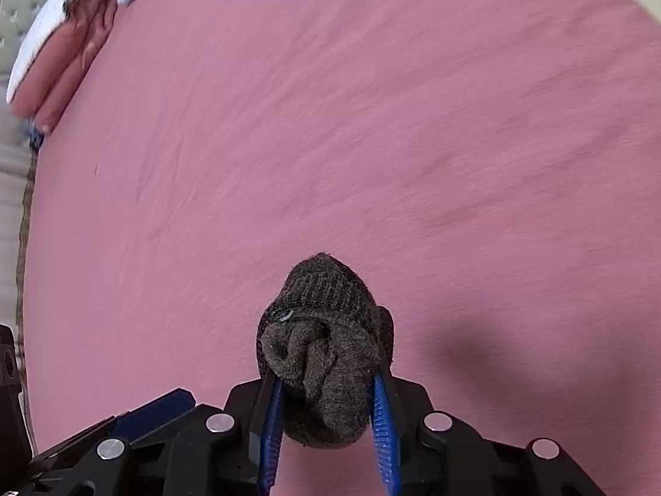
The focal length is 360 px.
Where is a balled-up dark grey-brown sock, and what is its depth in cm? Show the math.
Pixel: (325, 337)
Opposite edges: (258, 328), (377, 372)
Size in pixels = √((377 - 258)² + (372 - 328)²) = 127 px
Physical size ≈ 3.8 cm
Distance from the camera = focal length × physical size / size in pixels = 360 × 3.8 / 127 = 10.8 cm
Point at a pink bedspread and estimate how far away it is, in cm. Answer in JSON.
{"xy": [378, 70], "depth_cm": 34.1}
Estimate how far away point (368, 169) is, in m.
0.334
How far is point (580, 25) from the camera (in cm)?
22.5
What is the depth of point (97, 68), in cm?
99.1
